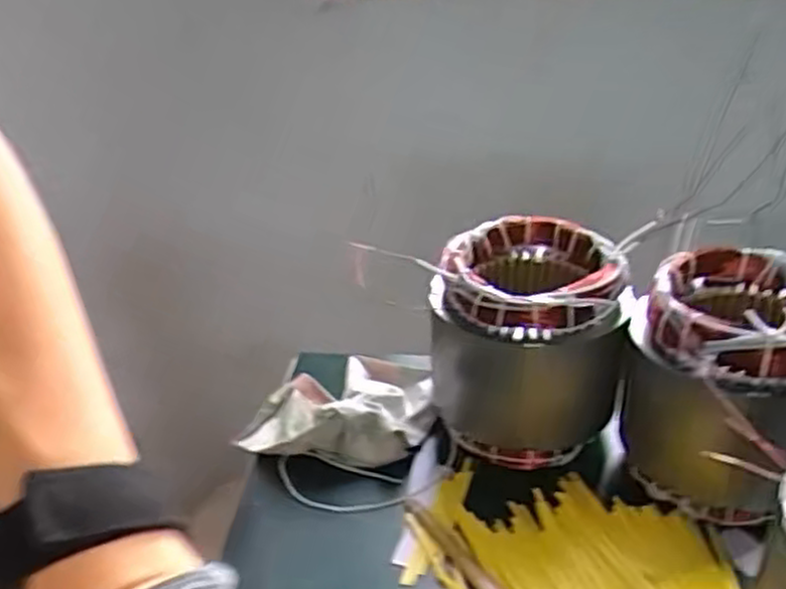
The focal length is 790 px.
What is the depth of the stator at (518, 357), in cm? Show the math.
Opposite edges: (530, 215), (530, 468)
Real span ~ 21.0 cm
Span in pixels = 468 - 215 = 253 px
Distance from the camera = focal length * real span / span in pixels = 790 * 21.0 / 253 = 65.6 cm
